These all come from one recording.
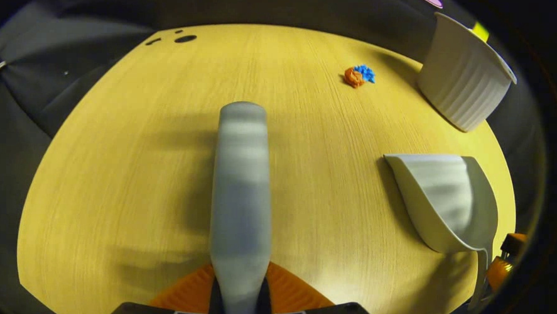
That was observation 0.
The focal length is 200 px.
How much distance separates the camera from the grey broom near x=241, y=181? 11.5 centimetres.
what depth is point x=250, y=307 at 8.0 centimetres.
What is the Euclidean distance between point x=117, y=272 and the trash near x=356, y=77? 40.8 centimetres.
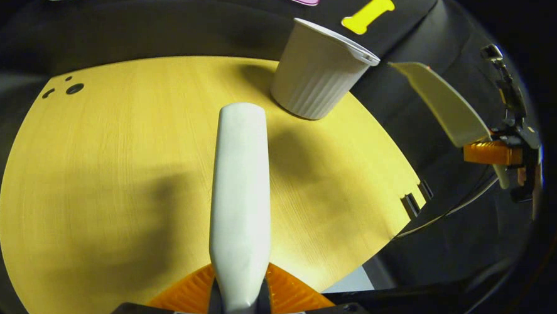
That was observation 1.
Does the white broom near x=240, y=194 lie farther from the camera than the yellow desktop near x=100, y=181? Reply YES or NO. NO.
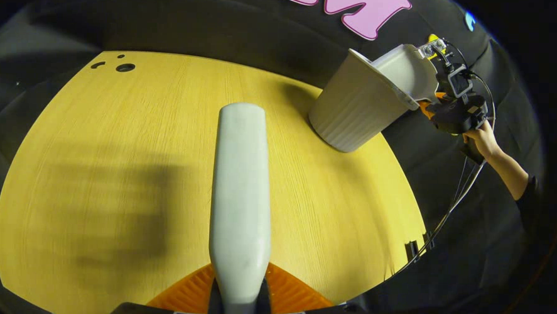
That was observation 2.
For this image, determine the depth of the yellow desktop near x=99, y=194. 16.6 centimetres.
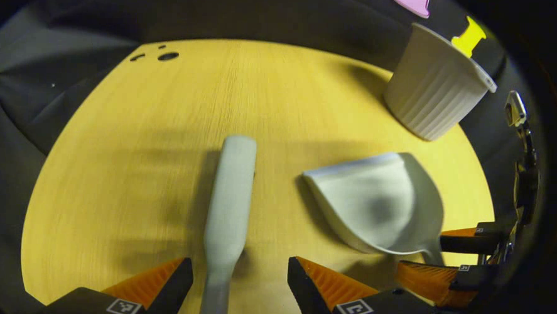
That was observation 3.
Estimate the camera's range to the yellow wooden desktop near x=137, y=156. 19.6 centimetres.
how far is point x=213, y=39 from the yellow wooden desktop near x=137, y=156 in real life 41.9 centimetres.
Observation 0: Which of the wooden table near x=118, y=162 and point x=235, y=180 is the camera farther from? The wooden table near x=118, y=162.
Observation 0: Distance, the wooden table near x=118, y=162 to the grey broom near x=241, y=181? 15.8 centimetres.
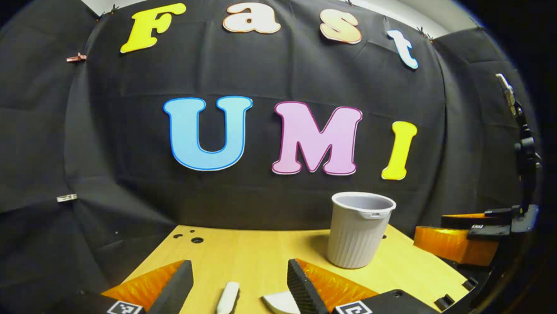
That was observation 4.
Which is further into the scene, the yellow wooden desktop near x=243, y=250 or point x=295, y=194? Point x=295, y=194.
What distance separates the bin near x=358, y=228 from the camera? 50.5 centimetres.
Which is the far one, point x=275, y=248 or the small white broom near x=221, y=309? Point x=275, y=248.
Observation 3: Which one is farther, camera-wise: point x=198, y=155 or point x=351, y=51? Point x=351, y=51.
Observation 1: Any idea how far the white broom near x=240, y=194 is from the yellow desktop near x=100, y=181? 21.8 centimetres.
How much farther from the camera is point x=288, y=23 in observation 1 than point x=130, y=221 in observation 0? 35.0 centimetres.
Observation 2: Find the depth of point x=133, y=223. 17.2 centimetres.
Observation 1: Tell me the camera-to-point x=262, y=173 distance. 12.0 centimetres.
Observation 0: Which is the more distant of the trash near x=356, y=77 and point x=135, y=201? The trash near x=356, y=77.
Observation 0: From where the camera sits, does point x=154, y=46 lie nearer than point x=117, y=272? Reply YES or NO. NO.
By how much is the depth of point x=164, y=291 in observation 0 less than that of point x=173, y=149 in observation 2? 18.8 centimetres.
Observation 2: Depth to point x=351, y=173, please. 44.6 centimetres.
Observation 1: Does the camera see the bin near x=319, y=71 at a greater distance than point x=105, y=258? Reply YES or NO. YES.
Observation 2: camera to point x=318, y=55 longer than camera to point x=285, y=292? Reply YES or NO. YES.
